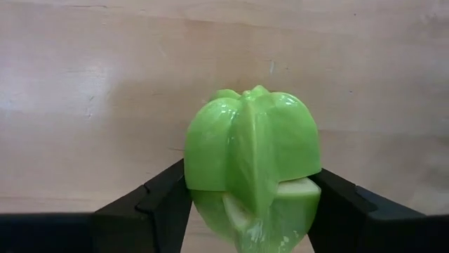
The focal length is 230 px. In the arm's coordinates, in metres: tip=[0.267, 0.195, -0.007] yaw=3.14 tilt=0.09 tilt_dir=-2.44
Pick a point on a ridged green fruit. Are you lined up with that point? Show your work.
Ridged green fruit: at (252, 165)
Spot straight below the gripper: (246, 168)
Error right in the picture ~ -0.003 m
Error up in the picture ~ 0.016 m
Picture right, in the arm's axes = (cos(yaw), sin(yaw)) = (cos(3.14), sin(3.14)) = (-1.000, 0.002)
Picture up, in the arm's axes = (-sin(yaw), cos(yaw)) = (-0.002, -1.000)
Move = error right * picture right + error up * picture up = -0.003 * (-1.000, 0.002) + 0.016 * (-0.002, -1.000) = (0.003, -0.016) m
Target = tip + move = (0.267, 0.195) + (0.003, -0.016) = (0.270, 0.179) m
Distance to move = sqrt(0.003**2 + (-0.016)**2) = 0.016 m
Lined up (within 0.02 m)? 0.016 < 0.02, so yes
